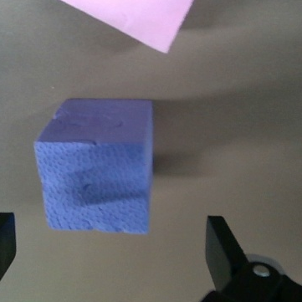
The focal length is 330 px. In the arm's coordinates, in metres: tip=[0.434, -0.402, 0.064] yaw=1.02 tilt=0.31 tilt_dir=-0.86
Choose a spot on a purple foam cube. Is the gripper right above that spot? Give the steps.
Purple foam cube: at (96, 166)
Where the gripper would land: (114, 215)
Error right in the picture: about -0.007 m
Error up in the picture: about 0.031 m
Picture right, in the arm's axes = (cos(yaw), sin(yaw)) = (cos(1.02), sin(1.02)) = (0.523, 0.852)
Picture up, in the arm's axes = (-sin(yaw), cos(yaw)) = (-0.852, 0.523)
Move = error right * picture right + error up * picture up = -0.007 * (0.523, 0.852) + 0.031 * (-0.852, 0.523) = (-0.030, 0.010) m
Target = tip + move = (0.434, -0.402) + (-0.030, 0.010) = (0.404, -0.392) m
Length of the move = sqrt((-0.030)^2 + 0.010^2) = 0.032 m
Lined up (within 0.02 m)? 0.032 >= 0.02, so no
